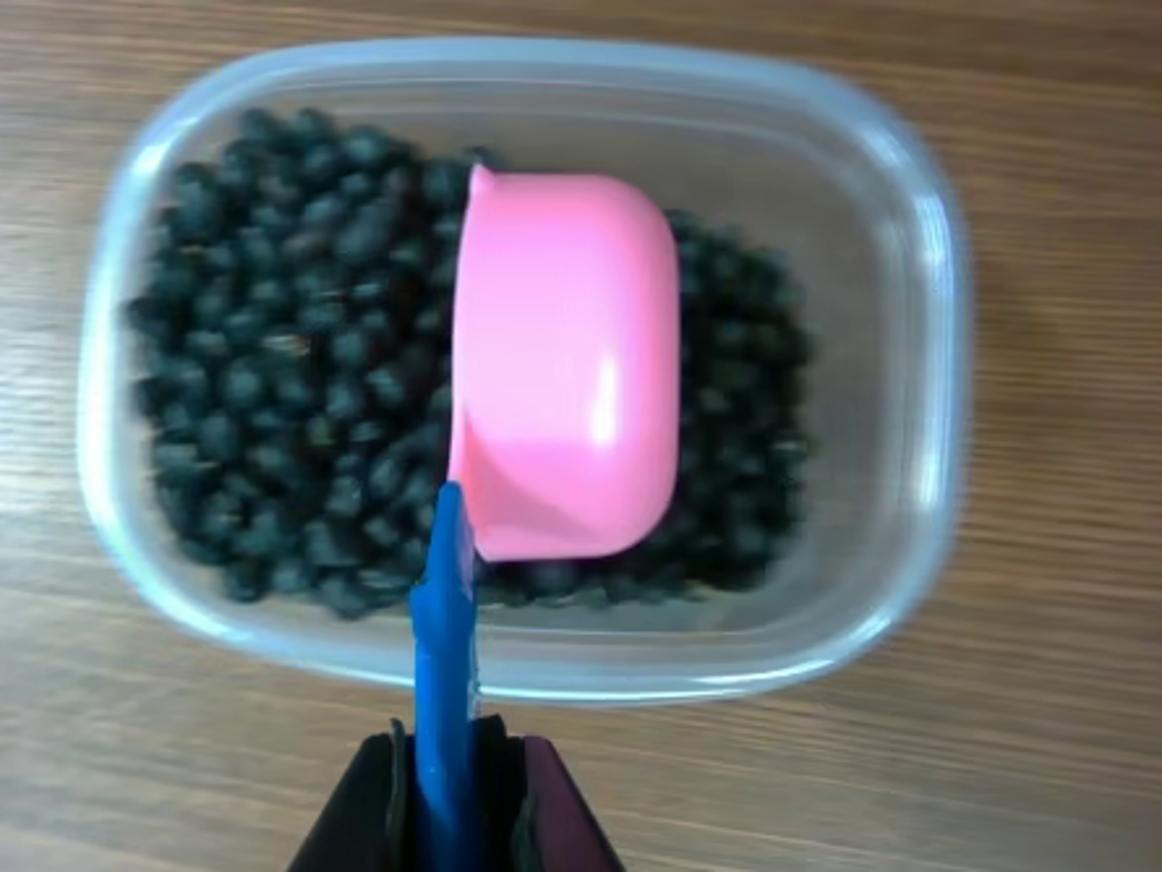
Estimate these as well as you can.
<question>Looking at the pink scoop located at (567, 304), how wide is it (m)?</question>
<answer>0.035 m</answer>
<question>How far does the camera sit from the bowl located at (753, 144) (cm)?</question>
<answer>16.5 cm</answer>
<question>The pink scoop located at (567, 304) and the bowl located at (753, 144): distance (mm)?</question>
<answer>67 mm</answer>
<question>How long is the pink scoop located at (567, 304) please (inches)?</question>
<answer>2.5 in</answer>
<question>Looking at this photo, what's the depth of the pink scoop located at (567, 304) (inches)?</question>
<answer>5.1 in</answer>
